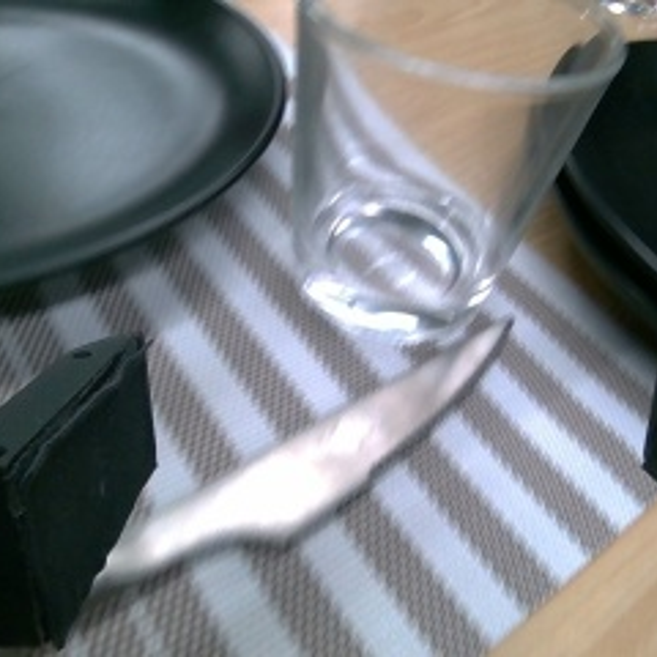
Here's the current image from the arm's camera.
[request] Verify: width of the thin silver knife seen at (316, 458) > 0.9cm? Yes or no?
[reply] yes
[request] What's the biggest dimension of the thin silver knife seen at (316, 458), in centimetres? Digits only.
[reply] 10.2
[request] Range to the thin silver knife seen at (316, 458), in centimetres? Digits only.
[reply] 14.7
